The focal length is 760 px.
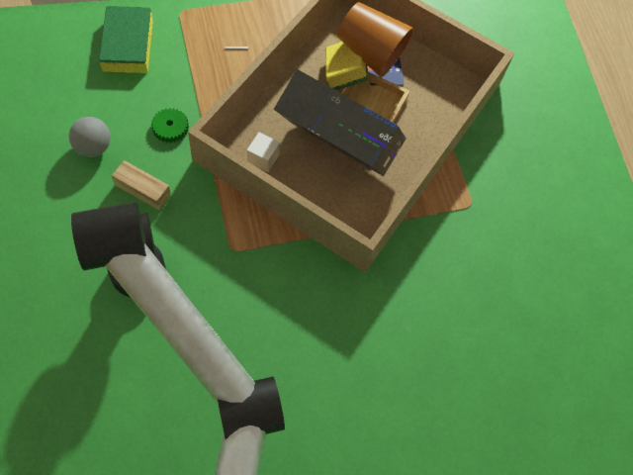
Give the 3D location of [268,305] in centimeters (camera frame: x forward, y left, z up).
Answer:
(101.3, 6.4, -9.1)

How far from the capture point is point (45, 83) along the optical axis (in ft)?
3.733

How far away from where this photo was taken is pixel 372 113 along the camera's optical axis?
1007 millimetres

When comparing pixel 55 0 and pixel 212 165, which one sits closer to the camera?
pixel 212 165

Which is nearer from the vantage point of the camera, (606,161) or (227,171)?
(227,171)

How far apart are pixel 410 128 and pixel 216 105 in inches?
11.76

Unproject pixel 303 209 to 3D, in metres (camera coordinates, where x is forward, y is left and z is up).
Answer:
(1.004, 0.018, 0.037)

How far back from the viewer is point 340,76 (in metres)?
1.110

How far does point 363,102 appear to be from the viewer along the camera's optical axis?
115.7cm

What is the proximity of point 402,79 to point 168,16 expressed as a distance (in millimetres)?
386

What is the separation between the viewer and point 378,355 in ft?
3.264

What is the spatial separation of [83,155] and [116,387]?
0.334m

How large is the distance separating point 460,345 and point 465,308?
0.179 feet

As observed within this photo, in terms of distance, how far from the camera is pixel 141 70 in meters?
1.151

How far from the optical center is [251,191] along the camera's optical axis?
105.8 centimetres

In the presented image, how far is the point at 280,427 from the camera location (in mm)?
759

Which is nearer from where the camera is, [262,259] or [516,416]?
[516,416]
